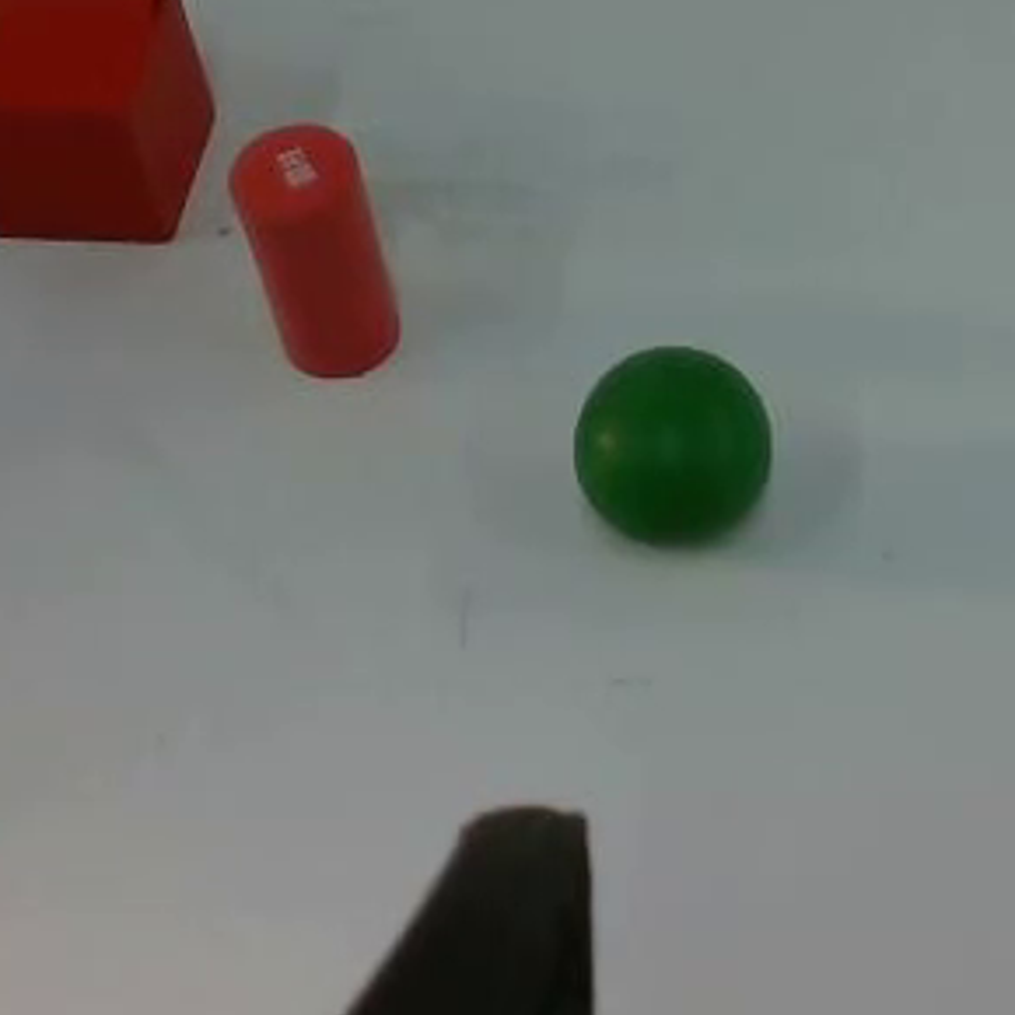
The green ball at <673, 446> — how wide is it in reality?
About 1.7 in.

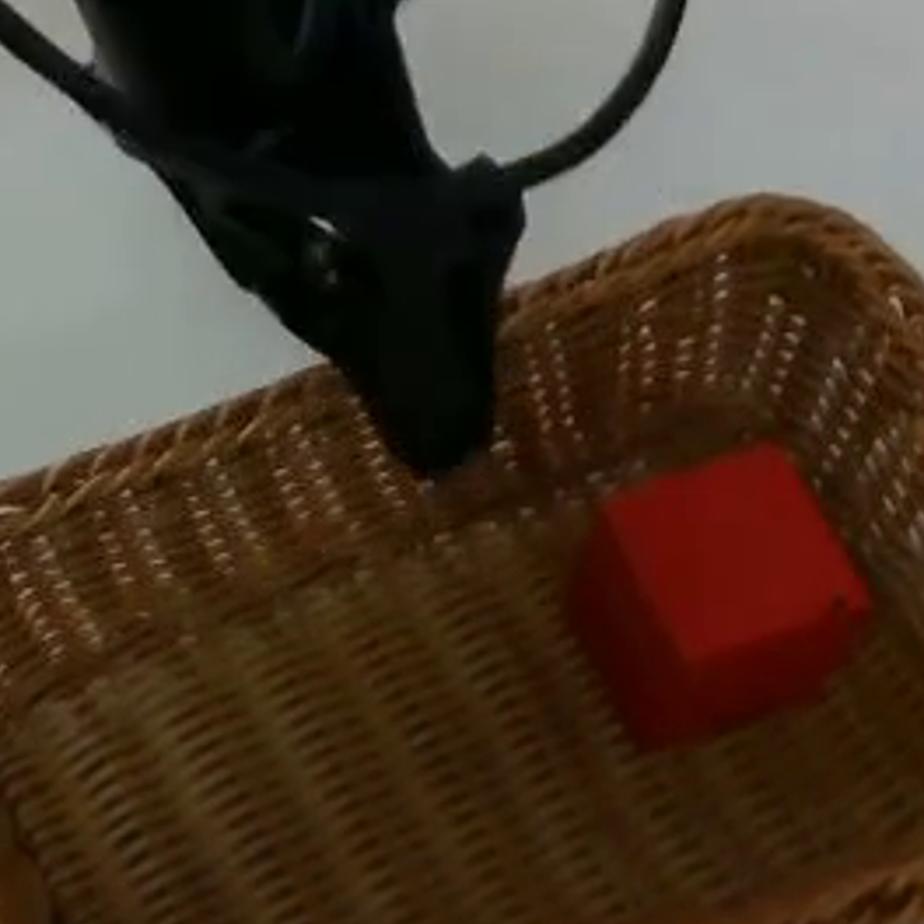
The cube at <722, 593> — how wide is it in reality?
About 2.6 in.

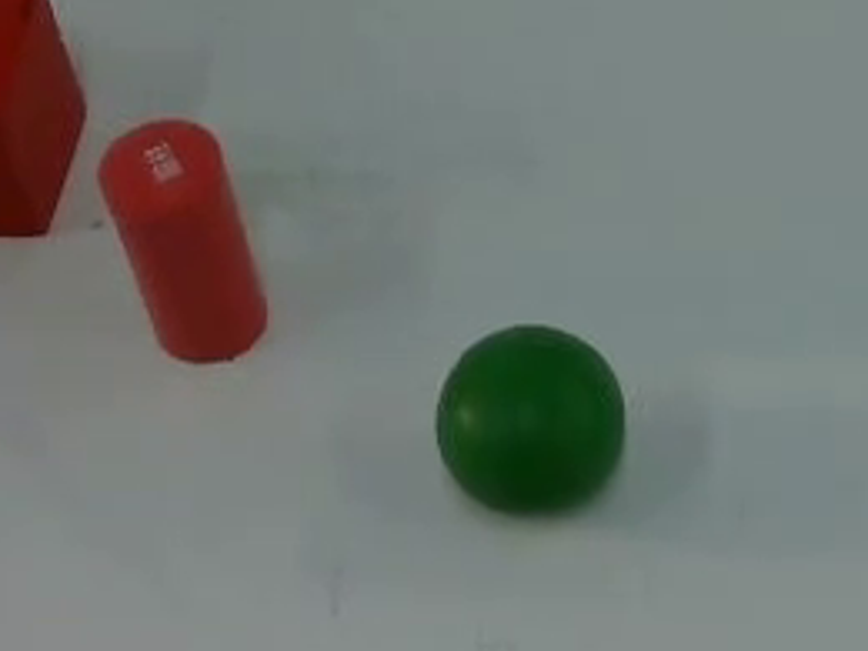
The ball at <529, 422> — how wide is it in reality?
About 1.7 in.

